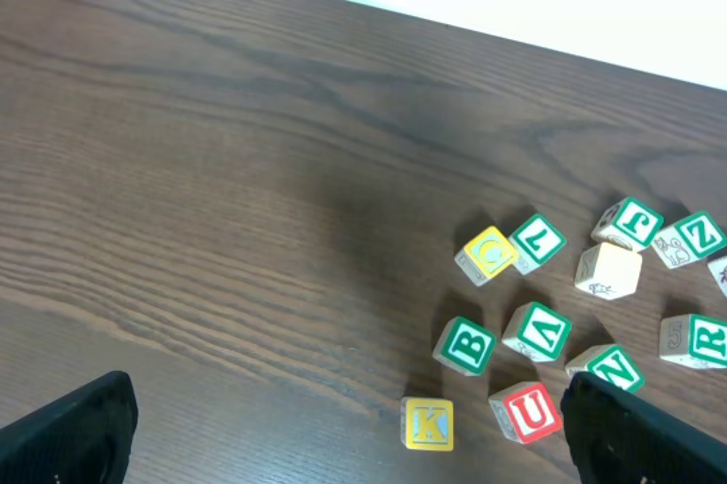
the block near <610, 264> horizontal offset from tool tip (mm; positive means right): +187
lateral and vertical end effector move to the cube near <524, 409> (mm; use signs: + is right and down): [+114, +146]
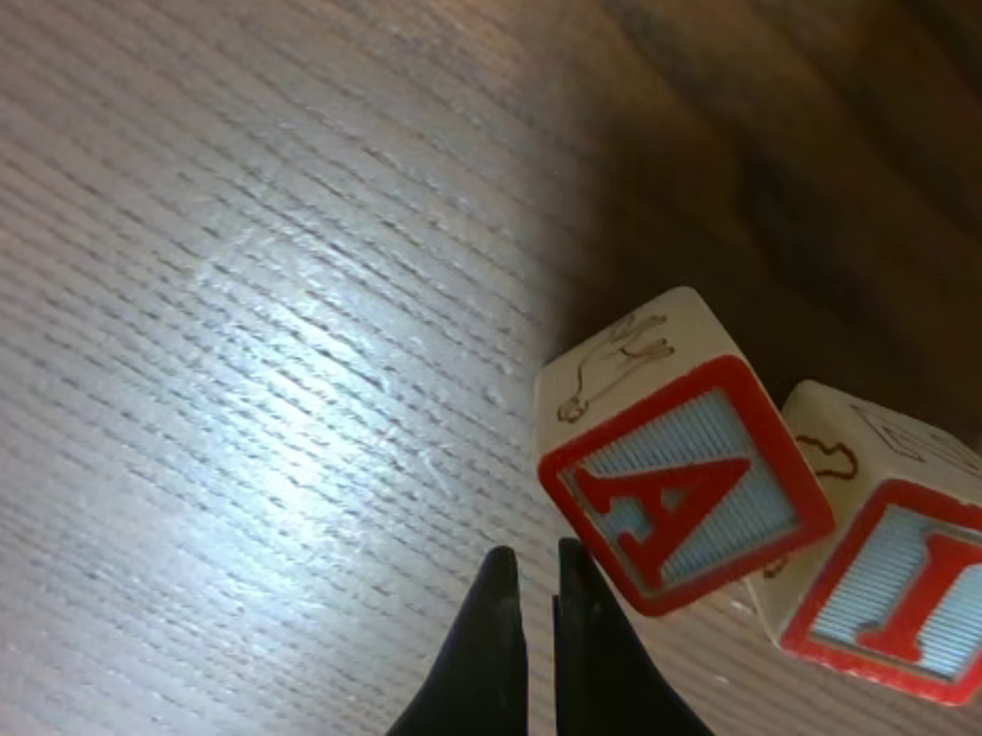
the block near <674, 469> horizontal offset from tool tip (mm; use signs: + is right): +19
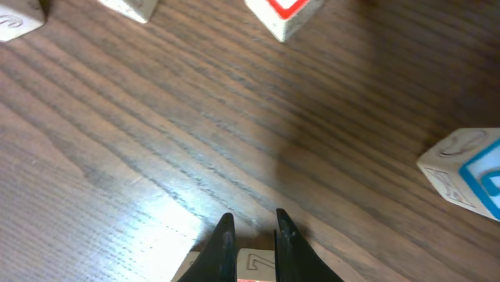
the block near <458, 164> horizontal offset from tool tip (mm; count right as positive): +91
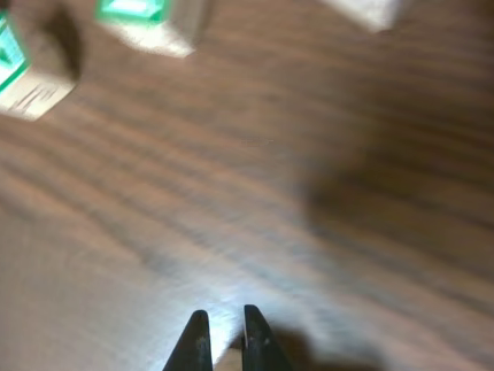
the cube near <18, 76> horizontal offset from tool tip (mm; count right as positive): -83
